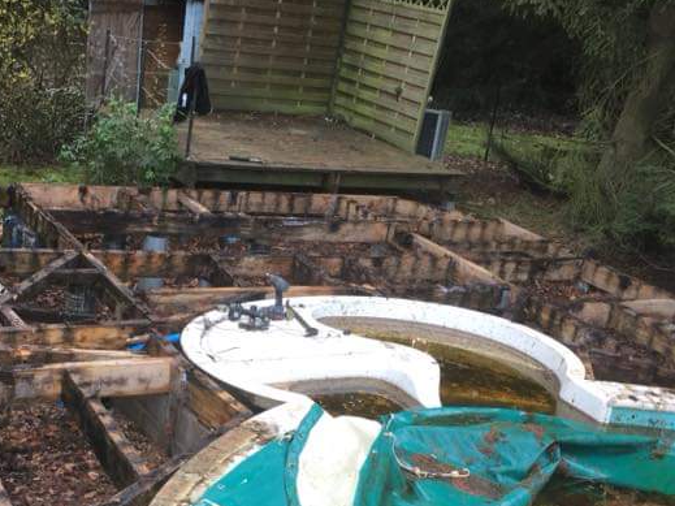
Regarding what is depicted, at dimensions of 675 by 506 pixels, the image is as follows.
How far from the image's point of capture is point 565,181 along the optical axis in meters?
13.0

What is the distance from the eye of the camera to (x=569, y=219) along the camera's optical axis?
482 inches

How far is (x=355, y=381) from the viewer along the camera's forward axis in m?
6.64

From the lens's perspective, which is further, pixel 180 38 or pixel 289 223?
pixel 180 38

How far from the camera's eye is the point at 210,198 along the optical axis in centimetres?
997

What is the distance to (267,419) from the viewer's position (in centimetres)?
523

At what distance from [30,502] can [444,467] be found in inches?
99.0

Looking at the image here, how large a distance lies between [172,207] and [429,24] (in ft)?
15.9

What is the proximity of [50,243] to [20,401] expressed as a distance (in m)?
2.94

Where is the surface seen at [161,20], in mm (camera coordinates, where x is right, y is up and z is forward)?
(-2688, 3549, 14143)

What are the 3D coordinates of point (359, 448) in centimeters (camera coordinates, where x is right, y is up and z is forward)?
(12, -109, 516)

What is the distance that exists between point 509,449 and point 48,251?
165 inches

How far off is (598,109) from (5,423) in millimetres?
8896

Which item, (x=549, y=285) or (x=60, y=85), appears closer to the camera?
(x=549, y=285)

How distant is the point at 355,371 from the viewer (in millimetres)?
6621

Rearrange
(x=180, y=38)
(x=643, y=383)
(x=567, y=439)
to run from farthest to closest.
1. (x=180, y=38)
2. (x=643, y=383)
3. (x=567, y=439)

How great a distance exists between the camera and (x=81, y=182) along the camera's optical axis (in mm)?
11638

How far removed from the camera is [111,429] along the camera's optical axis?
195 inches

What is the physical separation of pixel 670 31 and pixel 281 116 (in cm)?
552

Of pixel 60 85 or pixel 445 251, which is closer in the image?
pixel 445 251

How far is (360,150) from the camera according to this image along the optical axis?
12640mm

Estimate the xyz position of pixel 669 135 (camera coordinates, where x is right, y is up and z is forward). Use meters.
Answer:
(3.95, 1.39, 11.53)

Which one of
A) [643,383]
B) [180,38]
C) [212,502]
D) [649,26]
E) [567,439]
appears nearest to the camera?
[212,502]
